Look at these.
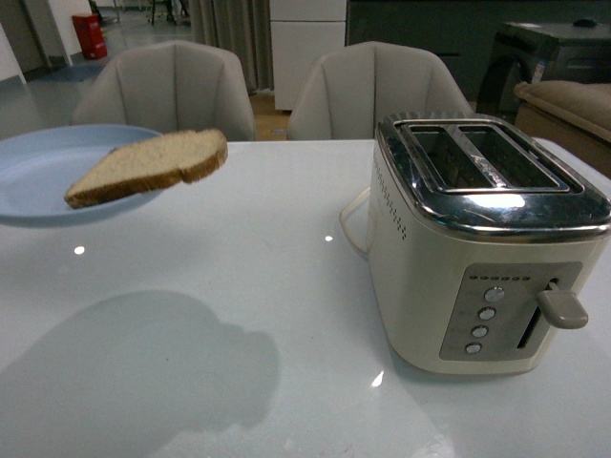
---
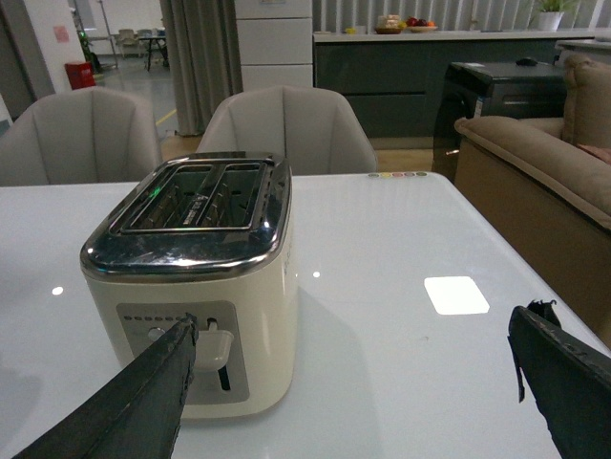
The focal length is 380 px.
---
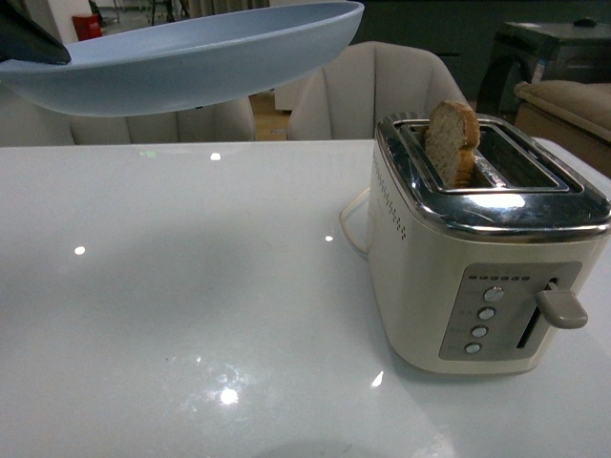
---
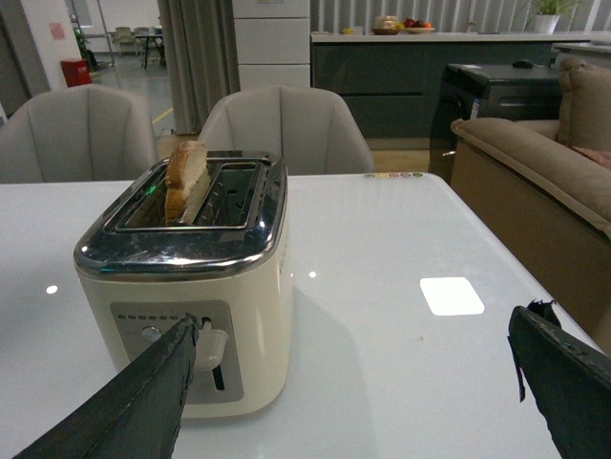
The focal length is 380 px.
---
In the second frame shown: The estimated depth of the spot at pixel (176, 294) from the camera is 0.25 metres.
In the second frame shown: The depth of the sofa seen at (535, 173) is 1.19 metres.
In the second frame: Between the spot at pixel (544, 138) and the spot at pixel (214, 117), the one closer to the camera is the spot at pixel (214, 117).
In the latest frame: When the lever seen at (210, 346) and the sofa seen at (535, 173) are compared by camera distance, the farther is the sofa.
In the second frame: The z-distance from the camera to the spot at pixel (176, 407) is 0.09 metres.
